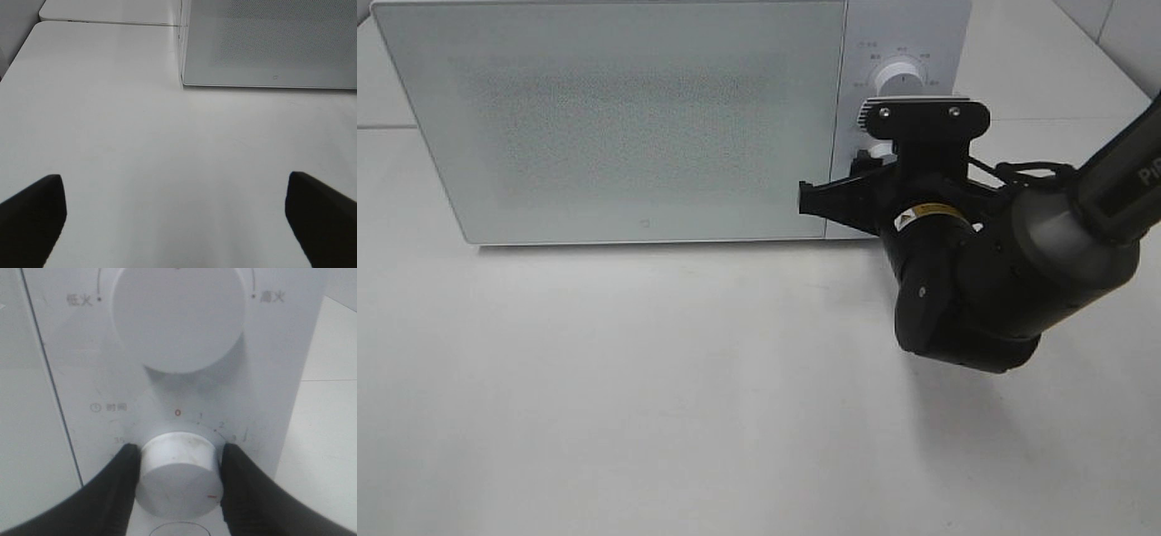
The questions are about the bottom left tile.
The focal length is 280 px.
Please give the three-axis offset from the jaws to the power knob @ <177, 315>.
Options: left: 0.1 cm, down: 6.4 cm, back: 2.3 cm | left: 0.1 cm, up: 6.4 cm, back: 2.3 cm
left: 0.1 cm, up: 6.4 cm, back: 2.3 cm
